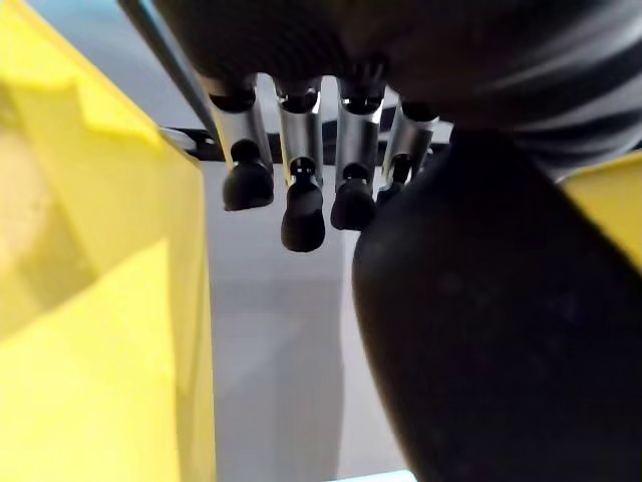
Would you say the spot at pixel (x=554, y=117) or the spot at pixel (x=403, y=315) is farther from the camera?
The spot at pixel (x=403, y=315)

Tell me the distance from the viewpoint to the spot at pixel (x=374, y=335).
About 83mm

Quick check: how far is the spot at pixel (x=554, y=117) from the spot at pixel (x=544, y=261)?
About 25mm

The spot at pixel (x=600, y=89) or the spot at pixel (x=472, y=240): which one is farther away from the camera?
The spot at pixel (x=472, y=240)

